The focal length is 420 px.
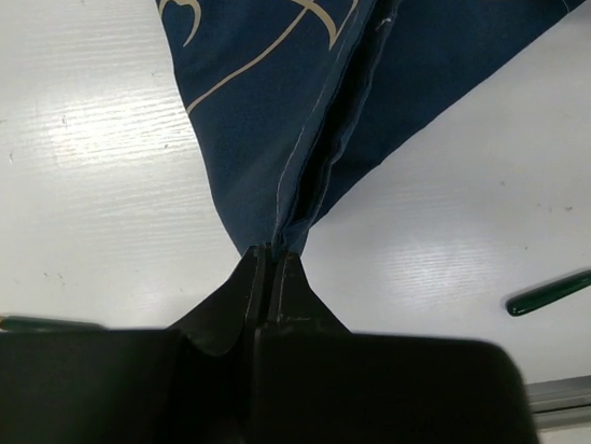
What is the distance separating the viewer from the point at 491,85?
327mm

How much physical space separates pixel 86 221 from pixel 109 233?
0.020 metres

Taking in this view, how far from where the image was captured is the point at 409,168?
0.339 meters

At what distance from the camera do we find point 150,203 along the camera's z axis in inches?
13.13

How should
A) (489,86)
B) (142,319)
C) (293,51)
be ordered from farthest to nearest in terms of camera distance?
(142,319), (489,86), (293,51)

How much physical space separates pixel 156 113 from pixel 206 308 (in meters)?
0.260

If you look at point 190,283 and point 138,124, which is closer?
point 138,124

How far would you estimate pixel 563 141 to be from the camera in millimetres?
342

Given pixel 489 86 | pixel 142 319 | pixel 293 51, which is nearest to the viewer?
pixel 293 51

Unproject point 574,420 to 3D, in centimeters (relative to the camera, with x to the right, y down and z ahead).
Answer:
(26.7, 19.0, 41.1)

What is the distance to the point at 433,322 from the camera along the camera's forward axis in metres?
0.377

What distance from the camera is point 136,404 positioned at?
0.034 m

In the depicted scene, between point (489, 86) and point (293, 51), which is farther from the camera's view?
point (489, 86)

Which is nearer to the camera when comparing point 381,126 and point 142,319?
point 381,126

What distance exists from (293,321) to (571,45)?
35.6cm

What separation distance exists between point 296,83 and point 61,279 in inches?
9.75

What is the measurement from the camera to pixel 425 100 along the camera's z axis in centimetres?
32.3

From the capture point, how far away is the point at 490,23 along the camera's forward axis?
30.8 centimetres

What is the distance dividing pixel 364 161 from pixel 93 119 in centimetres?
21.1

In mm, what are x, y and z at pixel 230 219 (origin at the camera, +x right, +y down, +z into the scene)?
(-48, -2, 313)

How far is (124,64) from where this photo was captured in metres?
0.306

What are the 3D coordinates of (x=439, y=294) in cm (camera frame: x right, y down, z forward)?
(12.5, 6.3, 37.0)

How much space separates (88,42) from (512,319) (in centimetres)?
41.7
